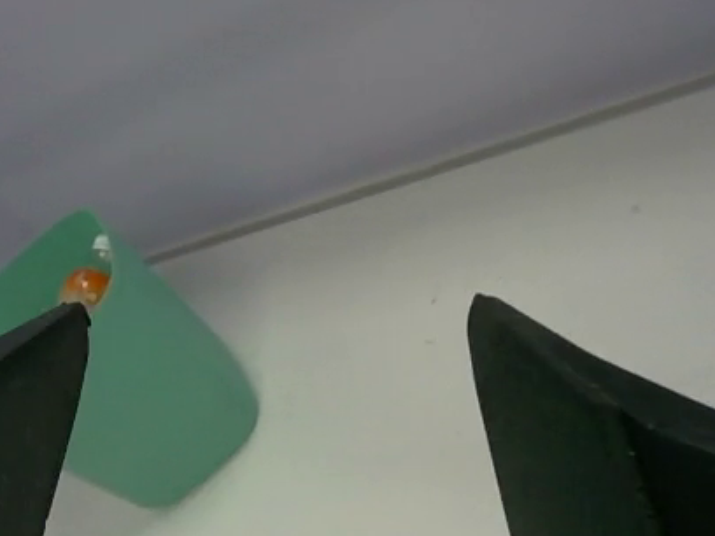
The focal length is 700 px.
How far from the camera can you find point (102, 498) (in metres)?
0.819

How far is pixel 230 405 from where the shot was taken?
0.717m

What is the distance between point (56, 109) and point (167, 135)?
0.504ft

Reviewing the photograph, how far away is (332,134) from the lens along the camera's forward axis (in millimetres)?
885

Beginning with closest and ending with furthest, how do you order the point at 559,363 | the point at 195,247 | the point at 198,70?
the point at 559,363 < the point at 198,70 < the point at 195,247

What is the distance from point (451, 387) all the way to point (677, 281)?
222 mm

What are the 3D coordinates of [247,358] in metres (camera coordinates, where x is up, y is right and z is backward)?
(-0.108, -0.133, -0.838)

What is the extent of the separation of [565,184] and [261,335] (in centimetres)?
39.1

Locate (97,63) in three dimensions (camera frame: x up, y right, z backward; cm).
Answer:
(25.5, -32.6, -82.9)

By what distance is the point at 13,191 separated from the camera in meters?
1.040

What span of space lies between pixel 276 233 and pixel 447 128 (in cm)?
27.5

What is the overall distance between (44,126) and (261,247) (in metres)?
0.348

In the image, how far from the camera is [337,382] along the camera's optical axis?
0.746 meters

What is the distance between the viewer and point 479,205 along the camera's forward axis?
797mm

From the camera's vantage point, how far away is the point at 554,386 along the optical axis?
104 mm

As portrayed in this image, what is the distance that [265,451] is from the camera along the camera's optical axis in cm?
74.0

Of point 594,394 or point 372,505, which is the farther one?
point 372,505

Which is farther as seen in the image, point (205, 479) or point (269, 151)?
point (269, 151)

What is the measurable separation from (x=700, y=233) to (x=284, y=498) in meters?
0.462

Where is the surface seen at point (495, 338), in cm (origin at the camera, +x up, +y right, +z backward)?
(-1.3, 2.6, -13.3)

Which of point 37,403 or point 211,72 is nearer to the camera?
point 37,403

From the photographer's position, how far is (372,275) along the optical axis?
0.816m

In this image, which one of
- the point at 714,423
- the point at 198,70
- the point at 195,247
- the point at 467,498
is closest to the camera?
the point at 714,423
